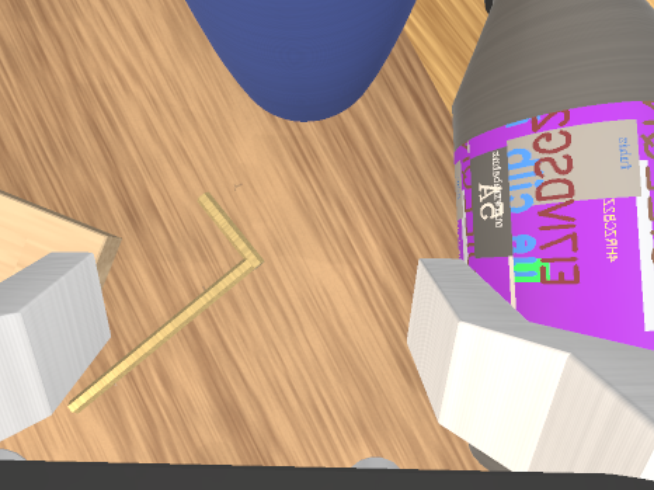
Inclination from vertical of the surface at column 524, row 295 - 42°
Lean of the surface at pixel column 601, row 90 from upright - 77°
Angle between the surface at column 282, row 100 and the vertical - 6°
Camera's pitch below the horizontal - 86°
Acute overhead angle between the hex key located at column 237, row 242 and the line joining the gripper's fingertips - 40°
